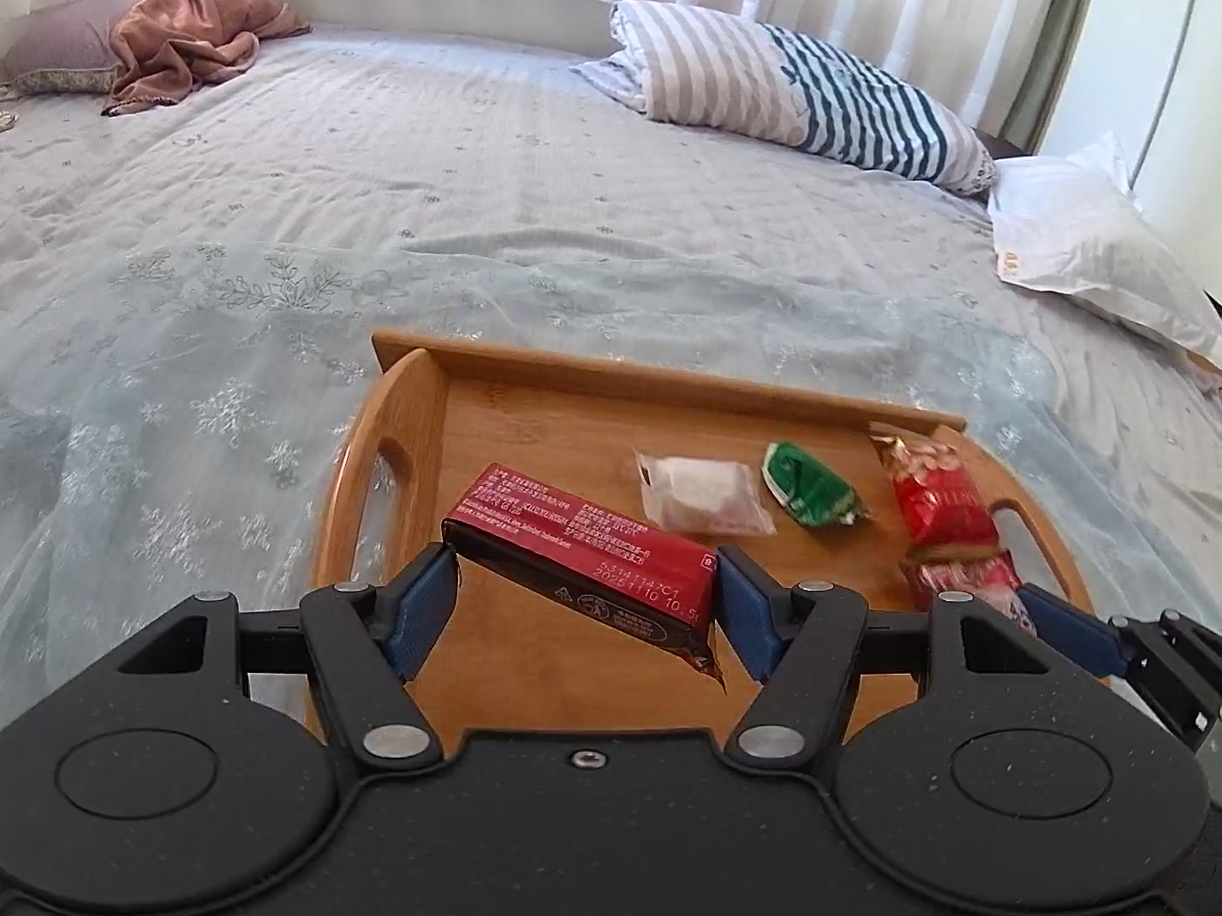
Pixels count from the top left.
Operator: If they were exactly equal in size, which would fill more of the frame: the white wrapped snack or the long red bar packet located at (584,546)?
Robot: The long red bar packet
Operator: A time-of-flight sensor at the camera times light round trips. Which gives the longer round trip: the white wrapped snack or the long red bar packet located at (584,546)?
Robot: The white wrapped snack
